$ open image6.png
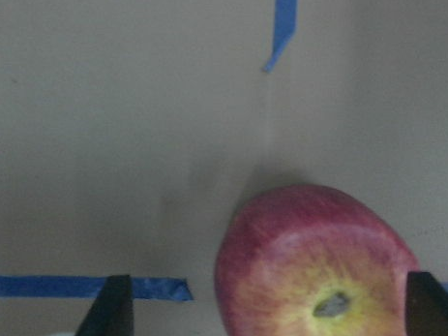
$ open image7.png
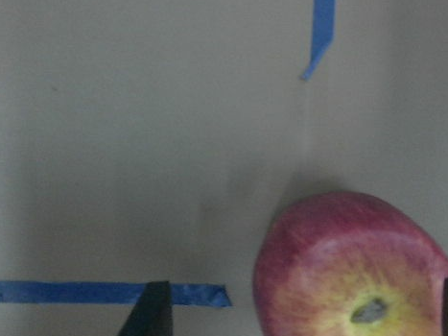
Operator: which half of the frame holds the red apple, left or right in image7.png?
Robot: right
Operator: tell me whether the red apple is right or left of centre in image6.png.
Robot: right
